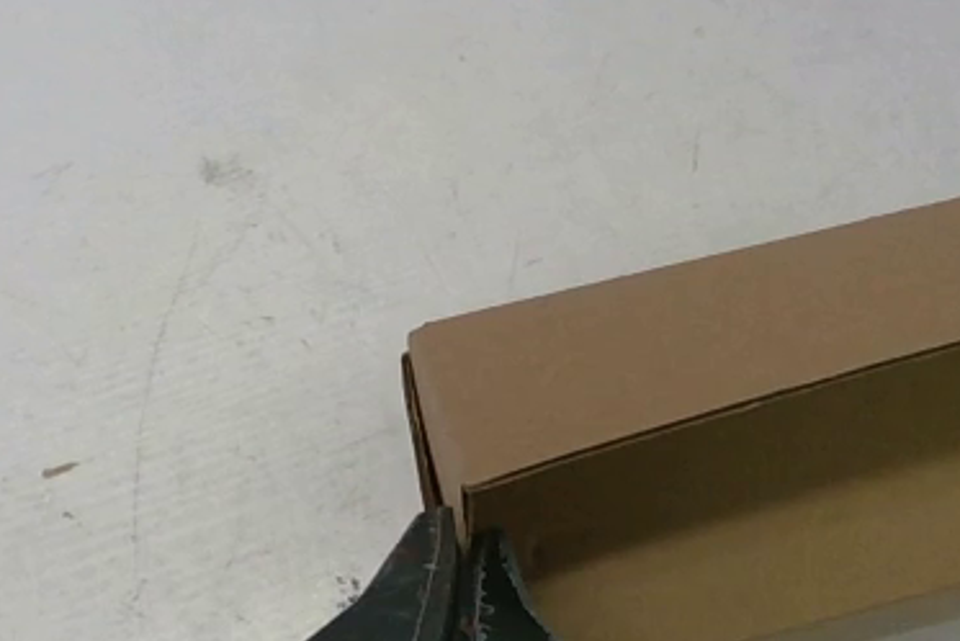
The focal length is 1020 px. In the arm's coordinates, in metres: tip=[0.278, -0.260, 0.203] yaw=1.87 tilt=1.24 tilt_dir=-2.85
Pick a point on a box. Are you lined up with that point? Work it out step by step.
Box: at (786, 438)
Going straight down, the gripper lands at: (462, 547)
Gap right in the picture ≈ 0.053 m
Gap up in the picture ≈ 0.021 m
Picture right, in the arm's axes = (cos(yaw), sin(yaw)) = (cos(1.87), sin(1.87)) = (-0.295, 0.956)
Picture up, in the arm's axes = (-sin(yaw), cos(yaw)) = (-0.956, -0.295)
Move = gap right × picture right + gap up × picture up = 0.053 × (-0.295, 0.956) + 0.021 × (-0.956, -0.295) = (-0.036, 0.044) m
Target = tip + move = (0.278, -0.260) + (-0.036, 0.044) = (0.242, -0.216) m
Distance to move = √((-0.036)² + 0.044²) = 0.057 m
Lined up (within 0.02 m)? 0.057 ≥ 0.02, so no
